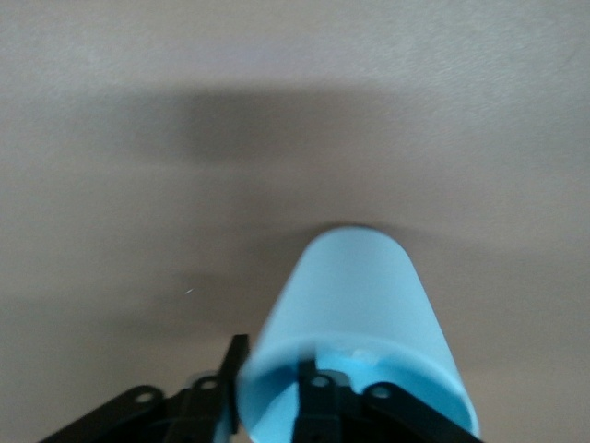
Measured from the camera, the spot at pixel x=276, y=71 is 16.0 cm away.
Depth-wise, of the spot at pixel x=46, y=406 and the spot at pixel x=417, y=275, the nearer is the spot at pixel x=417, y=275.
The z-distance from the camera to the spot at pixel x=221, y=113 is 16.9 cm.
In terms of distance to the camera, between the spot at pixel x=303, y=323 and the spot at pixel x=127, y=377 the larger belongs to the spot at pixel x=127, y=377.
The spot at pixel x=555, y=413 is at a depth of 20.3 cm.
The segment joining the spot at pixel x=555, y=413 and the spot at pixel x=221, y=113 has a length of 24.6 cm.
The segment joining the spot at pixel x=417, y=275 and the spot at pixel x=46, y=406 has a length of 27.8 cm.
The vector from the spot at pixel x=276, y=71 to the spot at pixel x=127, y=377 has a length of 21.6 cm.
